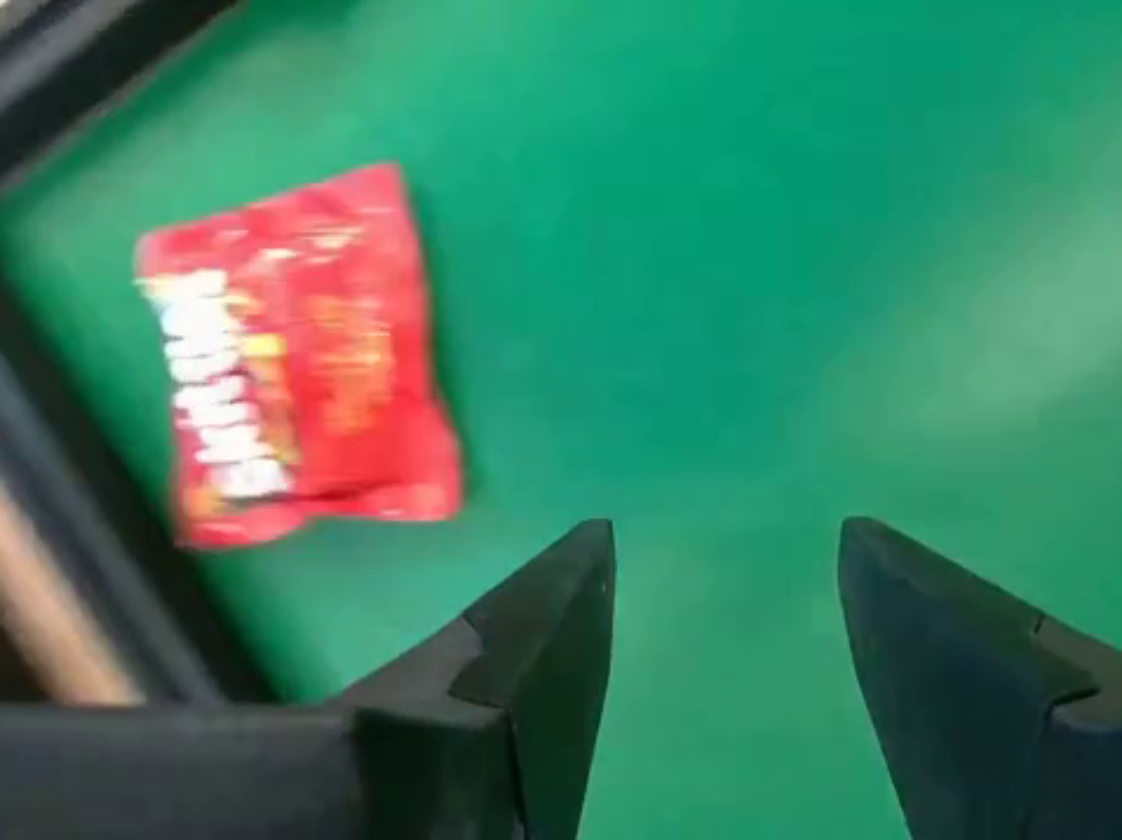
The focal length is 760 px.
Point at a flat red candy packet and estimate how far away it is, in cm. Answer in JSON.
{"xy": [296, 350], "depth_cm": 17.3}
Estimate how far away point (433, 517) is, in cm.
18.4
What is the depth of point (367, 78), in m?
0.185
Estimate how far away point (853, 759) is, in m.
0.184
